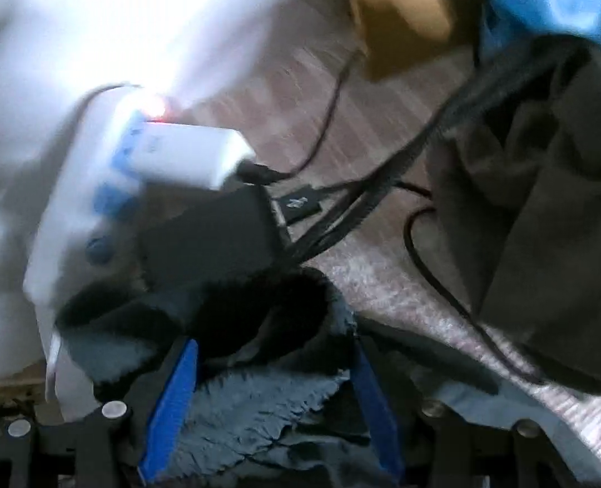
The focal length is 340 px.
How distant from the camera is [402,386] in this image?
0.265ft

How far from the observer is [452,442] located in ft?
0.19

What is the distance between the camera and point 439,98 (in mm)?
167

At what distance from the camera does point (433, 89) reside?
0.17 meters

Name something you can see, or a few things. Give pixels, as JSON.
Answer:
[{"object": "white power strip", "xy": [94, 195]}, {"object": "black adapter", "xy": [211, 239]}, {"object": "white charger", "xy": [189, 156]}]

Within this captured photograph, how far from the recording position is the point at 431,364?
0.12m

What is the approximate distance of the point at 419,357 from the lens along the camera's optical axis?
4.99 inches

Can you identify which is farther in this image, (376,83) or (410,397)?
(376,83)

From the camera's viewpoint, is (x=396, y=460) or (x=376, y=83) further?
(x=376, y=83)

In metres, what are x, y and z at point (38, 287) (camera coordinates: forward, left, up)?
(0.133, 0.129, -0.021)

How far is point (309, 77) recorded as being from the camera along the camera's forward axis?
182mm

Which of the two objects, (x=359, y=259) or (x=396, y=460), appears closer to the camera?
(x=396, y=460)

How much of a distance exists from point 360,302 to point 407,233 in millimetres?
37

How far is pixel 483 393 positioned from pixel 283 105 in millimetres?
175

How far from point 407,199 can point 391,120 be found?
4.8 centimetres

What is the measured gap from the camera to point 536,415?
0.11 meters

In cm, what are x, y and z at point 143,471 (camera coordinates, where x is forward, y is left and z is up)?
(5.1, 3.0, -4.5)

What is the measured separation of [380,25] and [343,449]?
0.647 ft
